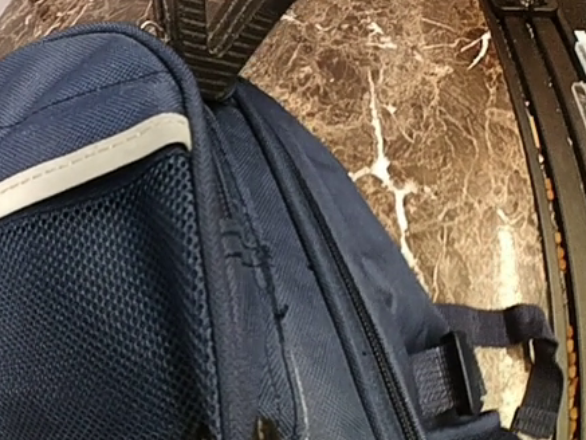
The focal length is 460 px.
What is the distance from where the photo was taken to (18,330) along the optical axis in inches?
4.03

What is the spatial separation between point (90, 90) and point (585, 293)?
0.299m

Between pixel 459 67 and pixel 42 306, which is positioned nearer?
pixel 42 306

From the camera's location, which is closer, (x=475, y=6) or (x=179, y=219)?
(x=179, y=219)

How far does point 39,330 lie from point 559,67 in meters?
0.417

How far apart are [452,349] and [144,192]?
12.3cm

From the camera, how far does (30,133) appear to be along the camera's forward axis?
0.111 meters

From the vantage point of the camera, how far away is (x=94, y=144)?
102mm

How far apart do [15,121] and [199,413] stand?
0.318 feet

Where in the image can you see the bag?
(252,277)

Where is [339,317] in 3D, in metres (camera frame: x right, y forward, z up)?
(0.013, 0.125, -0.027)

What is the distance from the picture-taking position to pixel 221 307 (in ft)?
0.301

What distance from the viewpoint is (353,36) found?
40.4cm

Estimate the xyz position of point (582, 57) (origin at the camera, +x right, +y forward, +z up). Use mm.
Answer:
(264, 340, 138)

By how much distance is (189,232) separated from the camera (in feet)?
0.309

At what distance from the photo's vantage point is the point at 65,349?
9.8 centimetres

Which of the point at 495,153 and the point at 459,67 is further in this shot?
the point at 459,67

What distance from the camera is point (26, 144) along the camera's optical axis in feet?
0.361
